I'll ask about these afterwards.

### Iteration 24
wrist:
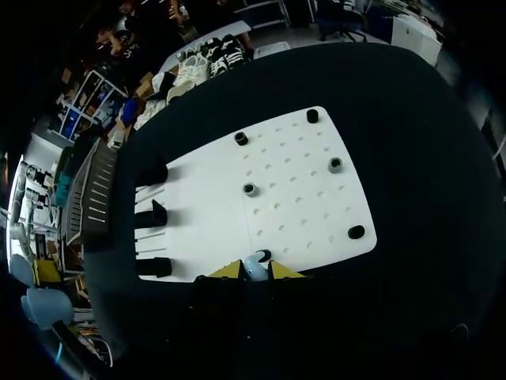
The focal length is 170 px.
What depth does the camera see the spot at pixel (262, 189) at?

157mm

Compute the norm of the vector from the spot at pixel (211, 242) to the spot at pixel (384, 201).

175mm

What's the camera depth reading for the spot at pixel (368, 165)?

135mm

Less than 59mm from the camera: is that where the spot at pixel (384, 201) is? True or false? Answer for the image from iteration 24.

false

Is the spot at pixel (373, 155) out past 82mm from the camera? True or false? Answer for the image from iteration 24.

true


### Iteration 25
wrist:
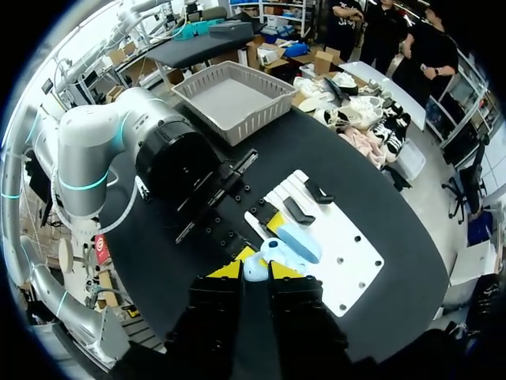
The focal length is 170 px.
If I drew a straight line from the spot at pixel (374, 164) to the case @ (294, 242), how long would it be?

649mm


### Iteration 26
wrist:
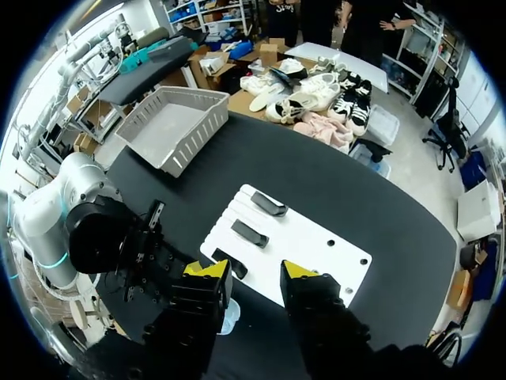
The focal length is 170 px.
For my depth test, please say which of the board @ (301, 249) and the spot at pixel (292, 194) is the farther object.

the spot at pixel (292, 194)

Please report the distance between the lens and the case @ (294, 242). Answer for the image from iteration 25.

135mm

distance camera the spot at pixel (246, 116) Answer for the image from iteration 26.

416mm

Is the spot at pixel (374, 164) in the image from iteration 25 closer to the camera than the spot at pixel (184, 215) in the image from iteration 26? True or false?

false

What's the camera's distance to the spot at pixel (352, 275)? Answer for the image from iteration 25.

271mm

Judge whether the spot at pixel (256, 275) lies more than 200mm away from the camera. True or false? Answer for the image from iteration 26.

true

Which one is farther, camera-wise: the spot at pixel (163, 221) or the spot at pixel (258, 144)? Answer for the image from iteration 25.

the spot at pixel (258, 144)

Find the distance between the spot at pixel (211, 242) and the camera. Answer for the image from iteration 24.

161mm

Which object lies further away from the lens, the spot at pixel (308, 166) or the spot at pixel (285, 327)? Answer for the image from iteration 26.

the spot at pixel (308, 166)

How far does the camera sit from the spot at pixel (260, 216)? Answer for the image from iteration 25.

162mm

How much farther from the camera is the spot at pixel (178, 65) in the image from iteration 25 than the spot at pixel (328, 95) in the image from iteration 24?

568mm

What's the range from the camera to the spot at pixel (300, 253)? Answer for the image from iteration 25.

139mm

